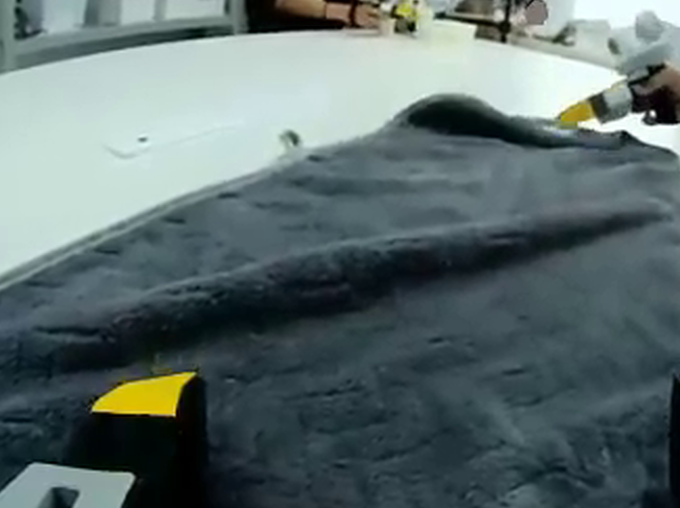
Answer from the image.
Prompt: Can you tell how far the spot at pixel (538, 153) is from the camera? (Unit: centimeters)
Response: 40.3 centimetres from the camera.

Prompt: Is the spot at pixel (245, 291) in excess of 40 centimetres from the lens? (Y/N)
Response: N.

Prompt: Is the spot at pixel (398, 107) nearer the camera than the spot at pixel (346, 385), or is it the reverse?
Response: Should be the spot at pixel (346, 385).

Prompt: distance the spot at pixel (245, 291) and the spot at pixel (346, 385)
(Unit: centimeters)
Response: Looks like 5.7 centimetres.

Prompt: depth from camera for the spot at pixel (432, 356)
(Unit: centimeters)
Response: Looks like 17.5 centimetres.

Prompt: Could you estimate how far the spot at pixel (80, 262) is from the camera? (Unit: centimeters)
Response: Roughly 20.1 centimetres.

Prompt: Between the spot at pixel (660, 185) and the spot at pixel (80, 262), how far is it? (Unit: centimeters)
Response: About 46.2 centimetres apart.

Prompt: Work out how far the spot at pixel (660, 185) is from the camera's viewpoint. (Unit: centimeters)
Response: Its depth is about 33.9 centimetres.

